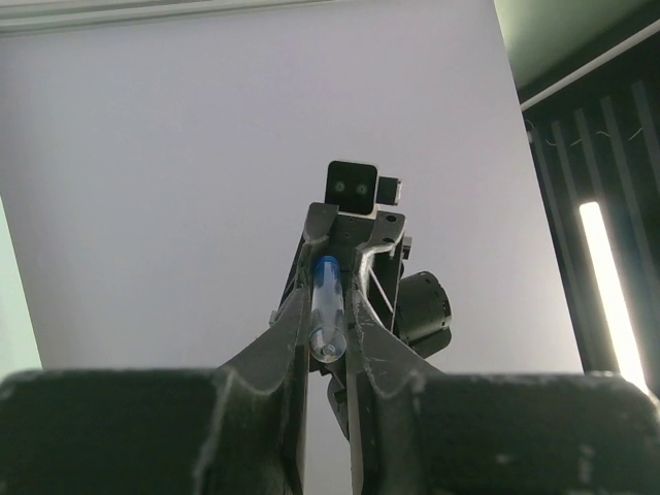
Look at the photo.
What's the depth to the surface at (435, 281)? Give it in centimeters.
36.6
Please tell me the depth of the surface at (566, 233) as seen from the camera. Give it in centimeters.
257.3
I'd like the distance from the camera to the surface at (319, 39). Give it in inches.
29.4
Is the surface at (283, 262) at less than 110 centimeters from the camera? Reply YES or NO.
YES.
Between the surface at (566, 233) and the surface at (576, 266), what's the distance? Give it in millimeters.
223
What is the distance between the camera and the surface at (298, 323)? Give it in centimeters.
10.7
